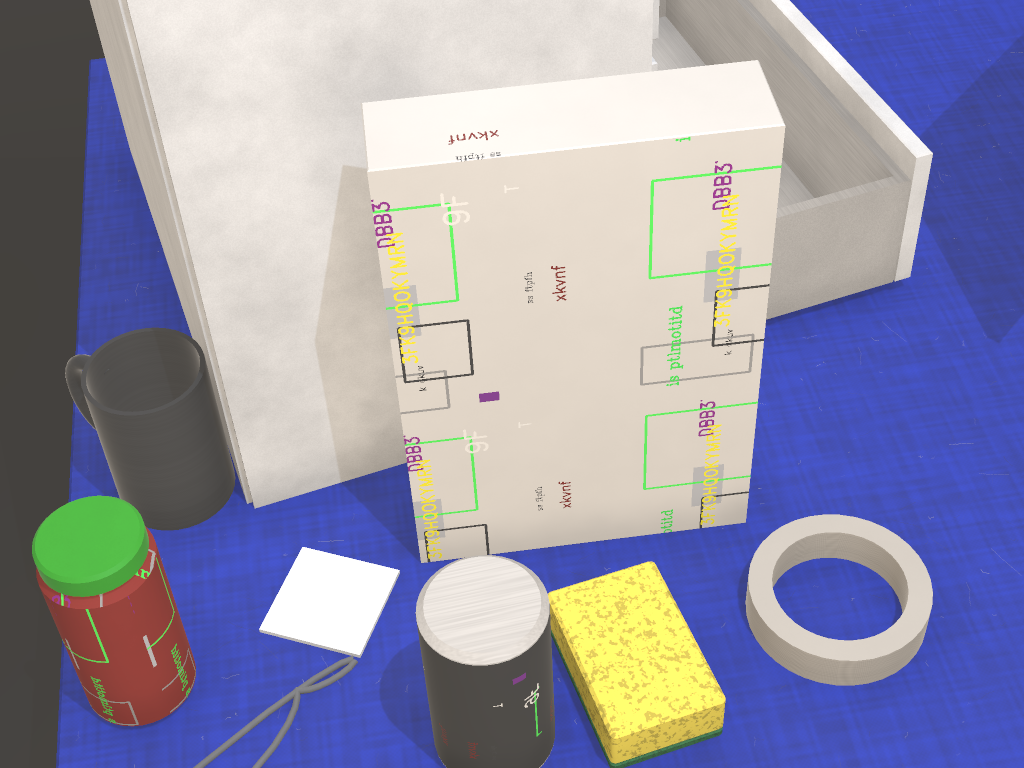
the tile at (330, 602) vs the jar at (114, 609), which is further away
The tile.

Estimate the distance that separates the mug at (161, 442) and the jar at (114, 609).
About 14.5cm.

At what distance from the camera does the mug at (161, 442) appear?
About 91.0cm.

